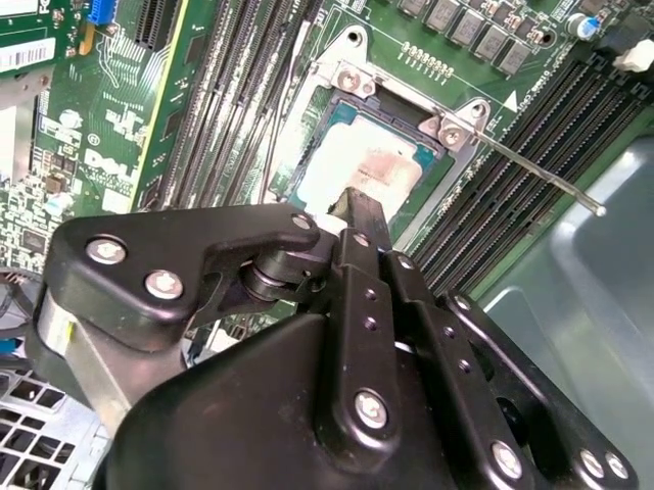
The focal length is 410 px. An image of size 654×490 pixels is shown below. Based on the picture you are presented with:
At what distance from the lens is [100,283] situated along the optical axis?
66 millimetres

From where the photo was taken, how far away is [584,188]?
6.92 inches

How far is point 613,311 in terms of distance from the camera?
14.6 cm

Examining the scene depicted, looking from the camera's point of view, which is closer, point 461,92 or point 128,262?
point 128,262

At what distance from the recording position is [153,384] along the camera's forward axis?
0.220 ft

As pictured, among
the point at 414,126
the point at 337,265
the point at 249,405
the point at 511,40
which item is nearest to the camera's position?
the point at 249,405

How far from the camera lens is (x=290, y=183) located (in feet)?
0.591

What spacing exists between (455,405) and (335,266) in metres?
0.047

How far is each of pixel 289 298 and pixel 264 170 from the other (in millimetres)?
81

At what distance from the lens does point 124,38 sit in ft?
0.509

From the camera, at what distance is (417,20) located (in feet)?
0.478

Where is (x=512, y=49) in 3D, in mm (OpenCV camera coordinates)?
(66, -68, 142)

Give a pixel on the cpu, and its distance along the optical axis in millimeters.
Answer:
(380, 160), 167 millimeters

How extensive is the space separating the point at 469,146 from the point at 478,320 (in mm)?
82

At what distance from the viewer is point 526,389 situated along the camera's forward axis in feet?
0.328

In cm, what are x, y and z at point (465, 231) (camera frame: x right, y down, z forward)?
(6.5, -0.5, 18.7)

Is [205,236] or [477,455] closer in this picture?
[477,455]

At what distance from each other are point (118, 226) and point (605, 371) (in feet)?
0.517
